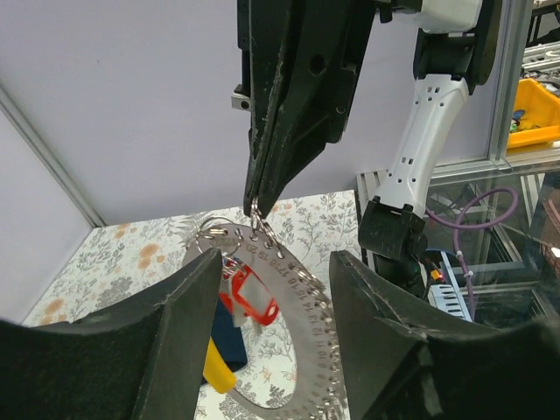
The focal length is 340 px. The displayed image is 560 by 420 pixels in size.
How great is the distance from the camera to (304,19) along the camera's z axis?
158 millimetres

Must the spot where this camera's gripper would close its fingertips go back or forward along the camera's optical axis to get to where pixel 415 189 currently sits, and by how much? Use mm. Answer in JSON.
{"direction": "forward", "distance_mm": 303}

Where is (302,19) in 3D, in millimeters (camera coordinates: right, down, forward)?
(10, -92, 160)

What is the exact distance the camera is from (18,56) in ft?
2.283

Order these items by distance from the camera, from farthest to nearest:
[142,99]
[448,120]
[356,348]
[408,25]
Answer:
1. [142,99]
2. [408,25]
3. [448,120]
4. [356,348]

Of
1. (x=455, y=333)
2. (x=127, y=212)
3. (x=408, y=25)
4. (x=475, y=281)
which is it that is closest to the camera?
(x=455, y=333)

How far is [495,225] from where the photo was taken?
0.587 metres

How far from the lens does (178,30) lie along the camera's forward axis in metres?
0.641

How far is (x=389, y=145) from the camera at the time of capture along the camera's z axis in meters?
0.758

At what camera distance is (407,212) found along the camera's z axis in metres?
0.452

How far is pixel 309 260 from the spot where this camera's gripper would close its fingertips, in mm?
493

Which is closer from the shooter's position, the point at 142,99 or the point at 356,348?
the point at 356,348

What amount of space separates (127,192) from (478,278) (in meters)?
0.823

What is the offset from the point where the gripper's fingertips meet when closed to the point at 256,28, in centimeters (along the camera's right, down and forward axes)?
(-0.8, -10.8, 1.3)

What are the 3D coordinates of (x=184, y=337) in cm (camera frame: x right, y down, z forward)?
(-2.8, 3.5, 9.6)

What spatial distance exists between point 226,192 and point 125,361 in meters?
0.827

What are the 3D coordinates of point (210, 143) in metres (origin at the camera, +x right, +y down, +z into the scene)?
(-0.167, -0.164, 0.791)

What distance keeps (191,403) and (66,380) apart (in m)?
0.065

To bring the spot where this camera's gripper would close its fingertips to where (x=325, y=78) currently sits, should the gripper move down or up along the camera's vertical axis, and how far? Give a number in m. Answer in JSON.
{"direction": "up", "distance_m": 0.094}

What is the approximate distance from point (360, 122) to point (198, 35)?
14.48 inches

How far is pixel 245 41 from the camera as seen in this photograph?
7.33 inches

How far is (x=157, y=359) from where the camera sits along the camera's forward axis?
75mm

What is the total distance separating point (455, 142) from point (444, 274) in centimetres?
33.1

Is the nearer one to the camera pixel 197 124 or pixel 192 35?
pixel 192 35

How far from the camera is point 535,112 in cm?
78.6

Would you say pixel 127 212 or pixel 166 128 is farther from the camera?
pixel 127 212

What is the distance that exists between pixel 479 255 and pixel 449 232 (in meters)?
0.067
